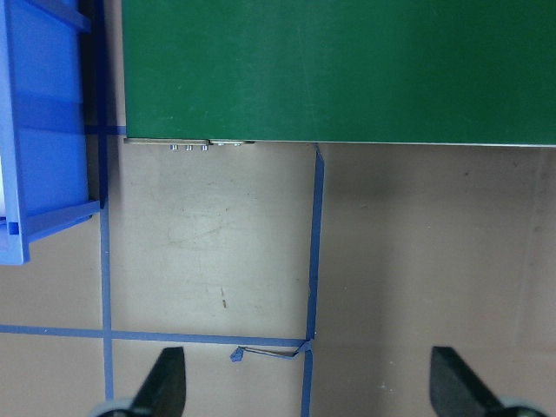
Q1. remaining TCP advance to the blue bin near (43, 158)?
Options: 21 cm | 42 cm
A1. 21 cm

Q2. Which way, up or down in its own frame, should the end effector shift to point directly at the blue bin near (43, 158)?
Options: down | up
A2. up

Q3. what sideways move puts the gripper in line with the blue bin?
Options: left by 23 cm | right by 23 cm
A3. left by 23 cm

